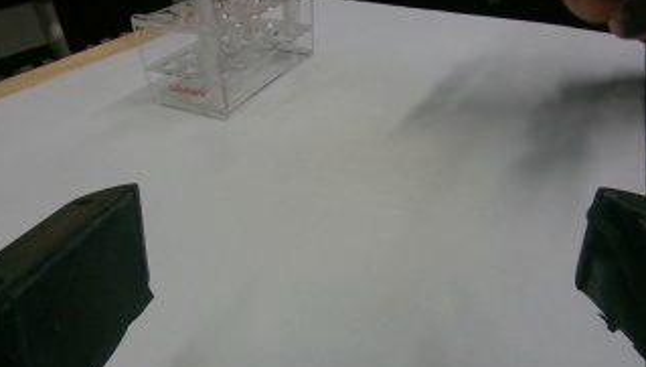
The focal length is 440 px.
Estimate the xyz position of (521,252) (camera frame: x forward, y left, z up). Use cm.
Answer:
(23.1, -10.4, -3.6)

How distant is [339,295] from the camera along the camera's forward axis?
0.695ft

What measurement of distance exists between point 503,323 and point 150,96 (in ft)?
1.11

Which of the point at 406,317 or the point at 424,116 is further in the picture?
the point at 424,116

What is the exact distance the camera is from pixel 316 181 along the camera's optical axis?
28.7 cm

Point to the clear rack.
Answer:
[227, 51]

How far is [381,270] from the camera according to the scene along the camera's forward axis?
0.22 metres

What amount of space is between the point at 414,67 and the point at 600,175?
0.21 metres

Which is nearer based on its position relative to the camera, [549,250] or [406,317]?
[406,317]

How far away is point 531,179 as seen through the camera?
282 mm

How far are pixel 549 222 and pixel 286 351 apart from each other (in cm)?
16.5

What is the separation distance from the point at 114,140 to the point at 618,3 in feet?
1.22

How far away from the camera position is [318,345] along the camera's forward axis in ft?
0.62

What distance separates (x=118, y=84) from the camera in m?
0.42

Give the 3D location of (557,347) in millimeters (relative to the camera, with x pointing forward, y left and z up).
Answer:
(185, -99, -69)

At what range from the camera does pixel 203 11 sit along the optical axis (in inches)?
12.68

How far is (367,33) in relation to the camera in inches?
20.51
